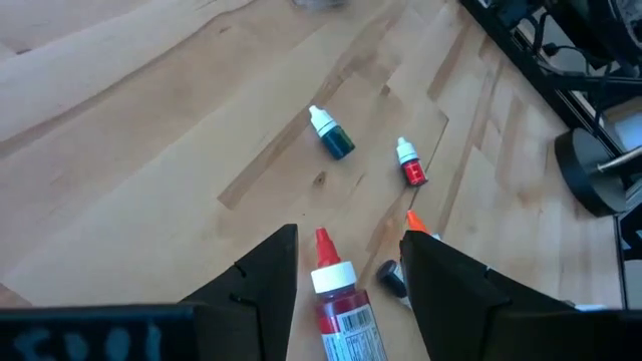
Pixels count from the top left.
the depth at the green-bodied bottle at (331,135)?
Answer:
About 25.5 cm.
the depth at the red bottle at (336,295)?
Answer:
About 18.8 cm.
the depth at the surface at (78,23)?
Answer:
About 19.7 cm.
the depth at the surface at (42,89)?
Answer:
About 17.2 cm.
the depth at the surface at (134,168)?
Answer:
About 18.1 cm.
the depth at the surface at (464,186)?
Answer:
About 34.9 cm.
